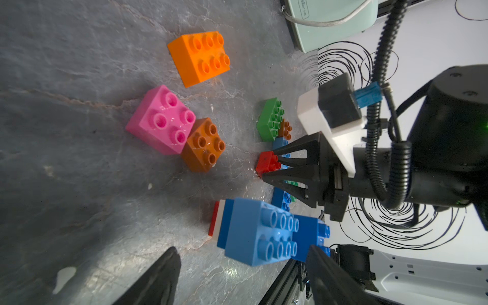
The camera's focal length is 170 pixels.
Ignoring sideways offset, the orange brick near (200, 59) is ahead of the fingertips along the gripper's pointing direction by 0.09m.
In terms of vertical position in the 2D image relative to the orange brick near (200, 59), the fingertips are further down.
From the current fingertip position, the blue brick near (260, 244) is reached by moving 0.01m to the right, 0.01m up and 0.00m back.
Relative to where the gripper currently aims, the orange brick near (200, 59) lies 0.03m to the left and 0.09m up.
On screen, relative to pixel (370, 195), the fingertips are lower.
